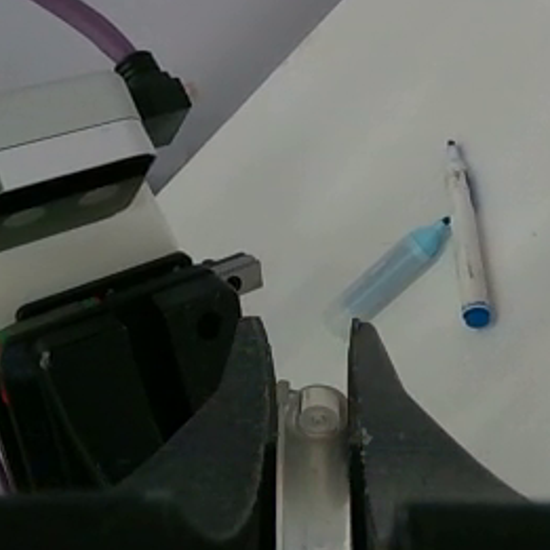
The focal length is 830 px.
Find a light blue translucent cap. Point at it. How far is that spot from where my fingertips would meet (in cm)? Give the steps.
Where the fingertips would meet: pixel (320, 343), depth ≈ 14.9 cm
Light blue translucent cap: pixel (422, 245), depth ≈ 50.7 cm
Ahead = object depth - fingertip depth = 50.7 - 14.9 = 35.8 cm
Right of the fingertips ≈ 5.8 cm
Down from the fingertips ≈ -1.0 cm
Straight-line distance = sqrt(ahead^2 + right^2 + down^2) = sqrt(35.8^2 + 5.8^2 + (-1.0)^2) = 36.3 cm
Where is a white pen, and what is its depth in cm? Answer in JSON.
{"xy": [477, 310], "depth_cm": 45.8}
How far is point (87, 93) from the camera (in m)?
0.186
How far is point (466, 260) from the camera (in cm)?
47.9
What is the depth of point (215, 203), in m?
0.695
